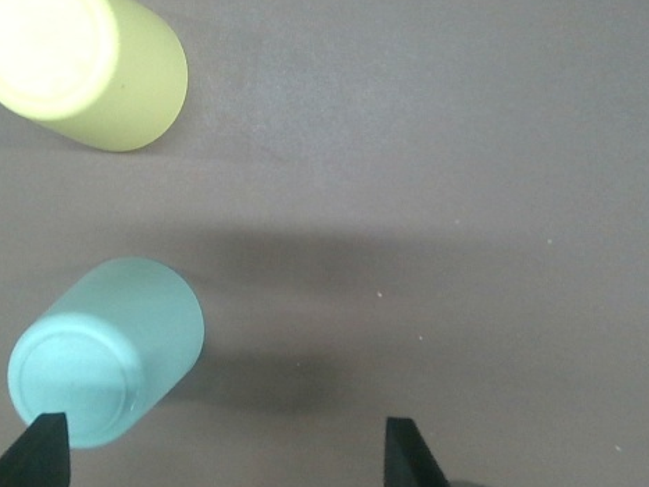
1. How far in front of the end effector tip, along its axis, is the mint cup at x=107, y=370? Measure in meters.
0.045 meters
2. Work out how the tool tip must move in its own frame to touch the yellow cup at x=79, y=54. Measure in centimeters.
Left 5.7 centimeters; up 12.1 centimeters; forward 4.6 centimeters
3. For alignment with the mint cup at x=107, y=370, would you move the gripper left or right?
Left
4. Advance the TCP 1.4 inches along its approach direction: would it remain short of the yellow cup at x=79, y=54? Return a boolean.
True
